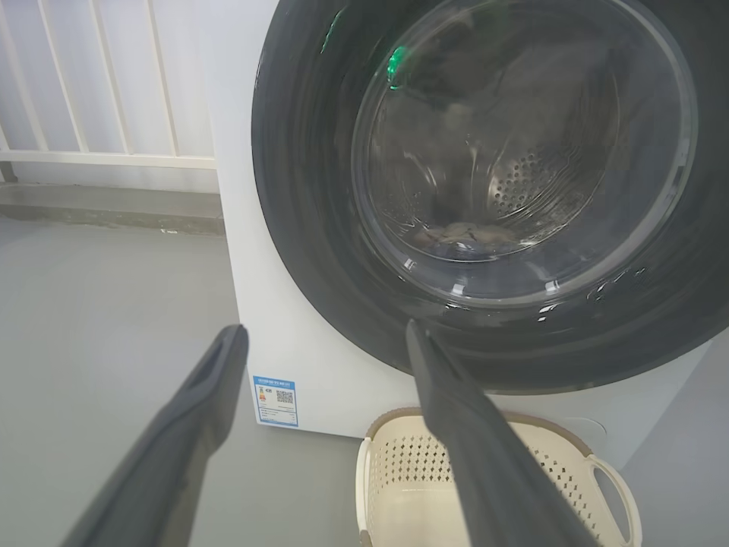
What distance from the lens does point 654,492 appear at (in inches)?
21.68

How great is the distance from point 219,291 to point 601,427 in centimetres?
85.0

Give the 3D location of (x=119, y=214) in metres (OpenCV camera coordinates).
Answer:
(-0.870, -0.208, 1.221)

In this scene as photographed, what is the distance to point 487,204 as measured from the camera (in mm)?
415

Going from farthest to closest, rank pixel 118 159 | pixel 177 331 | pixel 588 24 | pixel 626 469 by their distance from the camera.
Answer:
pixel 118 159, pixel 177 331, pixel 626 469, pixel 588 24

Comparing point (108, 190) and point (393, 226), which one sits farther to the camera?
point (108, 190)

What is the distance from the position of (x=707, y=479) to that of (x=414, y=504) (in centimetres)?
45.6

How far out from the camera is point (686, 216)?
0.342m

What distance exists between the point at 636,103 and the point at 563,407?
0.370 meters

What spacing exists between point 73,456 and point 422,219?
65.5 cm

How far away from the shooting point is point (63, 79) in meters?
1.045

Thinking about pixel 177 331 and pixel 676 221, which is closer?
pixel 676 221

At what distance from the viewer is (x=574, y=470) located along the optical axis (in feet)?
1.543

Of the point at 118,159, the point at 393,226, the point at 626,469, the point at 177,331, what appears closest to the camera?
the point at 393,226

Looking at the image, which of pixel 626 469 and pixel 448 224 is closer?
pixel 448 224

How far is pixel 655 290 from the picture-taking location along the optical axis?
0.369 metres

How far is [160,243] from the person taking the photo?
1.198 meters

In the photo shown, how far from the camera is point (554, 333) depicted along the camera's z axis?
40.4cm

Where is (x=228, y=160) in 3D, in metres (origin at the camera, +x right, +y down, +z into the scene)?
(-0.147, -0.121, 0.381)

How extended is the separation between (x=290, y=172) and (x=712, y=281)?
0.411 metres

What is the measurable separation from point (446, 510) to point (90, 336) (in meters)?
0.816

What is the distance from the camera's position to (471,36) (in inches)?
12.45

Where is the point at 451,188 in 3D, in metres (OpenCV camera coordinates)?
(0.094, -0.093, 0.407)
